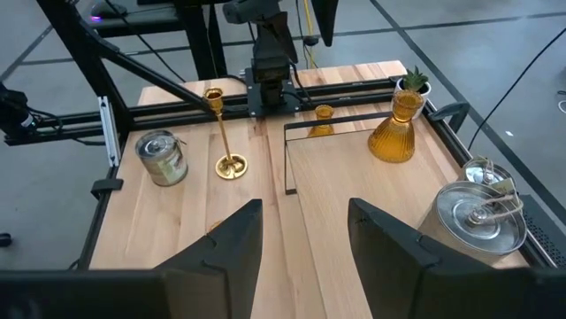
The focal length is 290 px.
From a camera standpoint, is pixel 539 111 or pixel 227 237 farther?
pixel 539 111

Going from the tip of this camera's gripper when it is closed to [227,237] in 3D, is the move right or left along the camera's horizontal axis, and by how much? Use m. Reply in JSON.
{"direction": "left", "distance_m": 0.024}

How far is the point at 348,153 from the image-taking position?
0.44m

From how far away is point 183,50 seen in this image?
262.0cm

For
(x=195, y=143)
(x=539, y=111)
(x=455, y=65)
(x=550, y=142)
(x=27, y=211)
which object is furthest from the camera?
(x=455, y=65)

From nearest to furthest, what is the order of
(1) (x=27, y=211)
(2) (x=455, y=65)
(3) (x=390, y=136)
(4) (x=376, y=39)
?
(3) (x=390, y=136), (1) (x=27, y=211), (2) (x=455, y=65), (4) (x=376, y=39)

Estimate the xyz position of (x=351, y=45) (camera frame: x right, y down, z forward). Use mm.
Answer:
(660, -1070, 2652)

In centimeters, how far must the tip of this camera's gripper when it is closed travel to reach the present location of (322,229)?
25.9

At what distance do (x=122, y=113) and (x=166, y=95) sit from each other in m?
0.15

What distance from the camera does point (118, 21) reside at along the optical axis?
3.223 ft

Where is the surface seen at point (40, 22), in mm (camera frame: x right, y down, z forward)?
(-2750, -1582, 3252)

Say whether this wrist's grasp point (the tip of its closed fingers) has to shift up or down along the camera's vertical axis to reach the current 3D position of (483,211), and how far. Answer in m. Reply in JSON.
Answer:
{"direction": "down", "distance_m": 0.029}

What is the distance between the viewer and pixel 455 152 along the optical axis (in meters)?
0.61

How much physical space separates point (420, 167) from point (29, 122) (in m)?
0.86

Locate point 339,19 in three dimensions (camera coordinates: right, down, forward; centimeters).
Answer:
(61.9, -149.5, 300.9)

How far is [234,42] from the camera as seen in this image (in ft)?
8.82

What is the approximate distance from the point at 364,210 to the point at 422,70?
2.63 meters

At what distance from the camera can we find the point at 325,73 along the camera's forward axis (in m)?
0.84

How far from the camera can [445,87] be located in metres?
2.17

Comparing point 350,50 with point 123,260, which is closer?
point 123,260

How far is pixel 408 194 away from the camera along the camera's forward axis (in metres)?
0.39

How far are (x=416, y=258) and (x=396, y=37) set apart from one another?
3.10 meters

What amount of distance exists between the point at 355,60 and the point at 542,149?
56.87 inches

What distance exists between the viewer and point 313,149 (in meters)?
0.44

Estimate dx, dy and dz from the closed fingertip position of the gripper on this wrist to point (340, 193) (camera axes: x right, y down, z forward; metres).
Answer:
(0.072, 0.026, 0.281)

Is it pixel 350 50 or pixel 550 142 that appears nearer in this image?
pixel 550 142

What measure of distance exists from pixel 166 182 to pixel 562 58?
10.564ft
